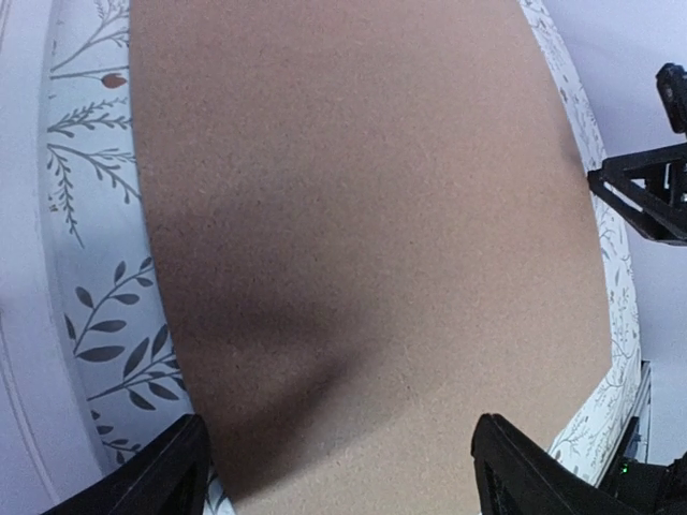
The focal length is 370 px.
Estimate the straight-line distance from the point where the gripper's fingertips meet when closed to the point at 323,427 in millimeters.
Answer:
27

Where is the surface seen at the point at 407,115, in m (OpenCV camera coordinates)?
(0.031, -0.063, 0.158)

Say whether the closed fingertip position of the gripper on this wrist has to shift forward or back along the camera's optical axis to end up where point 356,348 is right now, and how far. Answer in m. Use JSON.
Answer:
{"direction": "forward", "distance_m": 0.036}

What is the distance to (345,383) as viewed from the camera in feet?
0.410

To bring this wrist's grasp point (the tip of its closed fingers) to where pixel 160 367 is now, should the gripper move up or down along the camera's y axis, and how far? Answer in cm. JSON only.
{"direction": "up", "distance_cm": 1.9}

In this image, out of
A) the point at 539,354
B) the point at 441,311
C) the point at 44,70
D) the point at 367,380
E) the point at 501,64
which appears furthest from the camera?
the point at 501,64

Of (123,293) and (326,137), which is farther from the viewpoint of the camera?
(326,137)

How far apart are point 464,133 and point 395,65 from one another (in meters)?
0.052

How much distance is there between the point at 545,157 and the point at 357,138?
17.8 centimetres

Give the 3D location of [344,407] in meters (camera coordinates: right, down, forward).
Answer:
(0.001, 0.055, 0.123)

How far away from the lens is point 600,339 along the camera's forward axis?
0.884 feet

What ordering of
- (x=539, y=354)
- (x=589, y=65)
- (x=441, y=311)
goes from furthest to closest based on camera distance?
(x=589, y=65) → (x=539, y=354) → (x=441, y=311)

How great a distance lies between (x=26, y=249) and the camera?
7.6 cm

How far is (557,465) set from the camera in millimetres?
62

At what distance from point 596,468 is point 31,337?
0.438 metres

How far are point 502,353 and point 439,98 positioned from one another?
0.455 ft

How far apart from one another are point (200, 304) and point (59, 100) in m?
0.079

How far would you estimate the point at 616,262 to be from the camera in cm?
32.0

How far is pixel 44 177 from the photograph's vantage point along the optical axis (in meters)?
0.080

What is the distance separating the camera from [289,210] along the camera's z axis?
0.122m

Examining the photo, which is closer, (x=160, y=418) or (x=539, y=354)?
(x=160, y=418)

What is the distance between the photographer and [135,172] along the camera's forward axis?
0.314 ft

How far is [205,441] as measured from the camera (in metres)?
0.092

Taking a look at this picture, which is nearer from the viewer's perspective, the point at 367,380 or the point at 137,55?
the point at 137,55

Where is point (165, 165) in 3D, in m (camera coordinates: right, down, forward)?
(-0.053, -0.026, 0.101)

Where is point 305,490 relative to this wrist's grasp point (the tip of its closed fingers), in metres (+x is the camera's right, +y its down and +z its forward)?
(-0.013, 0.032, 0.017)

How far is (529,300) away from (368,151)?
0.135 meters
